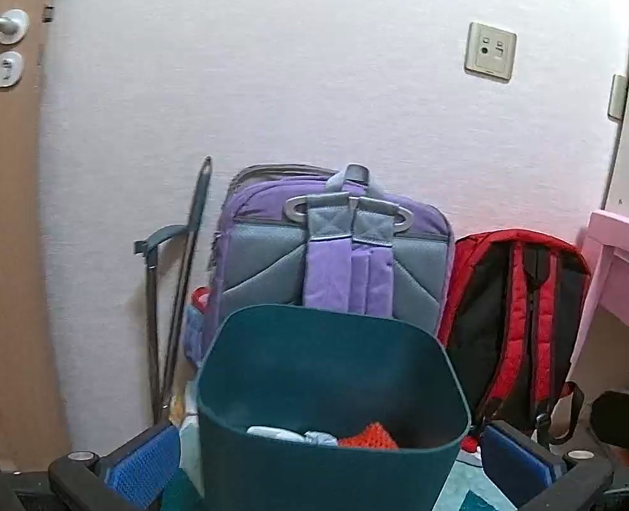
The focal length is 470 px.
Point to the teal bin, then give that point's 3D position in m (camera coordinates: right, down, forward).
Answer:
(330,461), at (0.011, 0.141, 0.305)

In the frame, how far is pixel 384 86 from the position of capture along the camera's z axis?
0.702 meters

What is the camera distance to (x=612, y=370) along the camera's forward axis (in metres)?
0.892

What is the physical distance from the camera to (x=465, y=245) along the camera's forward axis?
0.745 m

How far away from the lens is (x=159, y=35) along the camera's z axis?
652 mm

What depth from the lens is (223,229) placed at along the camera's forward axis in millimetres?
564

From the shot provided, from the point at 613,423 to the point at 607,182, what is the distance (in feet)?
2.633

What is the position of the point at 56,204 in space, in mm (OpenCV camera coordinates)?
(-435, -97, 718)

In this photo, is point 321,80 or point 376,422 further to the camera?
point 321,80

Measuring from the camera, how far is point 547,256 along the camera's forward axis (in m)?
0.730

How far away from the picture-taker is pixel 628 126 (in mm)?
700

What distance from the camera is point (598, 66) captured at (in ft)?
2.275

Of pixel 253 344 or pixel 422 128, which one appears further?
pixel 422 128

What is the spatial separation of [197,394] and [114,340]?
1.789 feet

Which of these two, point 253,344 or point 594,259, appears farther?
point 594,259

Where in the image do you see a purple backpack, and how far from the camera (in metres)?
[337, 251], 0.548 metres

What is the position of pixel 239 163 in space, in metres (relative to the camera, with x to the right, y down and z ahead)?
(-0.116, -0.144, 0.727)

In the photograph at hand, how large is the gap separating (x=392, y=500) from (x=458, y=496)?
14.79 inches

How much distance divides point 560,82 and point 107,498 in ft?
2.810
